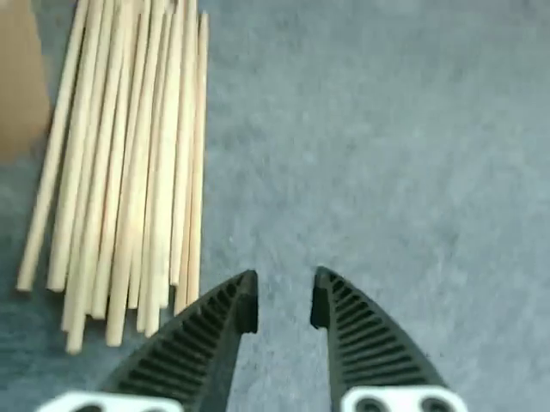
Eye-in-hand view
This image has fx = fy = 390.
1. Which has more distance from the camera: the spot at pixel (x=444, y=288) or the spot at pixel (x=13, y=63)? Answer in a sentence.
From the camera's viewpoint, the farther of the spot at pixel (x=13, y=63) and the spot at pixel (x=444, y=288) is the spot at pixel (x=444, y=288).
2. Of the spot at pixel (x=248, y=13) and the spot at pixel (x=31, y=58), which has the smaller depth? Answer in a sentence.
For the spot at pixel (x=248, y=13) versus the spot at pixel (x=31, y=58), closer to the camera is the spot at pixel (x=31, y=58).
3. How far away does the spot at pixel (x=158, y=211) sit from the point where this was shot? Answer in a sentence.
The z-distance from the camera to the spot at pixel (x=158, y=211) is 198 millimetres.
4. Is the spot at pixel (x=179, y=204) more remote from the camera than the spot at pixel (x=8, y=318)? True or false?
True
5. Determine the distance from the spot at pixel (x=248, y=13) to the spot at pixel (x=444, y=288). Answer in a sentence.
A string stretched from the spot at pixel (x=248, y=13) to the spot at pixel (x=444, y=288) would measure 229 millimetres.
